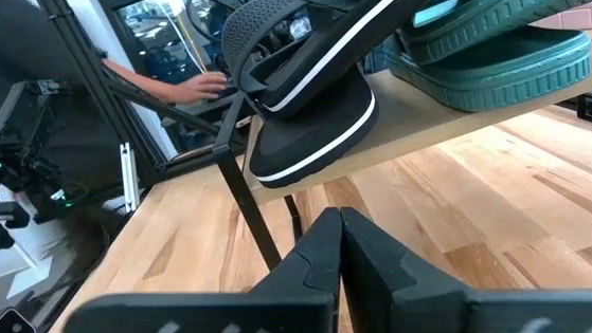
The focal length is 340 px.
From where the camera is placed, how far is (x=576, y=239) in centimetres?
28.1

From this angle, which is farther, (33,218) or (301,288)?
(33,218)

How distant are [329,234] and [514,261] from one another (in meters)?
0.276

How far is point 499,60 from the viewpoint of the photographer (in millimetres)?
189

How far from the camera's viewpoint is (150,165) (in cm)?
77.6

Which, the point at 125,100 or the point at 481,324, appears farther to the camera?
the point at 125,100

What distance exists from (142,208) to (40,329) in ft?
0.944

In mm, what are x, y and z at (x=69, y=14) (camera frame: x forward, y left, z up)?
(650, 423, 285)

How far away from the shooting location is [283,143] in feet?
0.650

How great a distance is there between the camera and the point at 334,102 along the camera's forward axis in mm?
197

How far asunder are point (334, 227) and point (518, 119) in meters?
0.530

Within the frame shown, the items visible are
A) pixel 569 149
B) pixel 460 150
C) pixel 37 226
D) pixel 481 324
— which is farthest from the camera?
pixel 37 226

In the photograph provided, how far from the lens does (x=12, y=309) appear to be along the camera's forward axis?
1.316 ft

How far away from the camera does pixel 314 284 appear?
6.1 centimetres

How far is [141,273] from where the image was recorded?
0.469 metres

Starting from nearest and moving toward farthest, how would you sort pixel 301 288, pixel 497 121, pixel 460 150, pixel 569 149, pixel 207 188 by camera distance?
pixel 301 288, pixel 497 121, pixel 569 149, pixel 460 150, pixel 207 188

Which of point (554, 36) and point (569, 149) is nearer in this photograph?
point (554, 36)

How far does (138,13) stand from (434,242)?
4040 millimetres

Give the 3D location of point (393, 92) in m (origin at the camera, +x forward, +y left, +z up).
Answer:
(0.307, -0.088, 0.067)

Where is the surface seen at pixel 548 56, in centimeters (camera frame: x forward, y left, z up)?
(17.9, -13.7, 6.0)

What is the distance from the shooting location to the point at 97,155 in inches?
32.75

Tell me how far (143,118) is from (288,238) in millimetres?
530

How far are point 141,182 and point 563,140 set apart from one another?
0.771m
